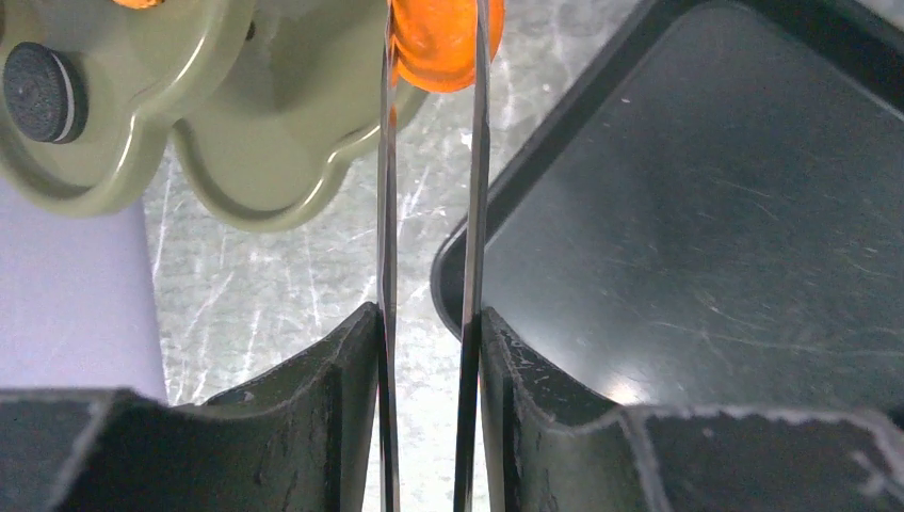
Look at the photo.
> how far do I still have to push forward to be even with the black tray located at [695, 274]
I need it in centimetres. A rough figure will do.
Roughly 7 cm
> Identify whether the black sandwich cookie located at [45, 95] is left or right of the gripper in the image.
Left
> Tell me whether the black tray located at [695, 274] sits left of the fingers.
No
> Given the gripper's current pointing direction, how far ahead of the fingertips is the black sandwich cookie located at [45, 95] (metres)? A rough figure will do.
Roughly 0.12 m
